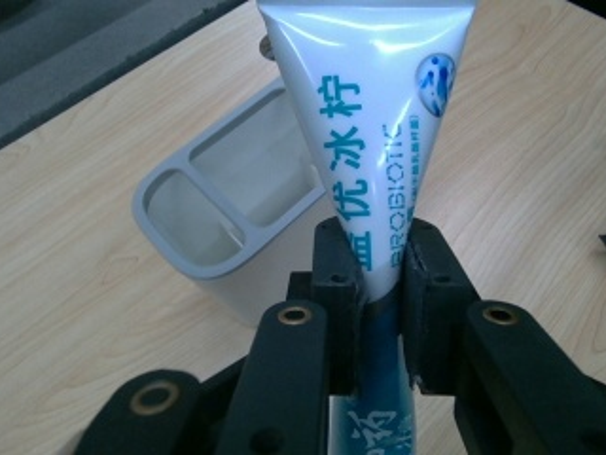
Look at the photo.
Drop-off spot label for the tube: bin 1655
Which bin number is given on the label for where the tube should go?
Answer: Bin 1655
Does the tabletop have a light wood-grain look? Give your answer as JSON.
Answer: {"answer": "yes"}
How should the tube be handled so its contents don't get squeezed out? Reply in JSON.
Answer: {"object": "tube", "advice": "Hold it with light, even pressure and avoid squeezing it hard, especially if the cap might be loose."}
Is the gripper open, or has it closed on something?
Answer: The gripper is closed around the tube.
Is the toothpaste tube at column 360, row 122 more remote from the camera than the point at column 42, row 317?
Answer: no
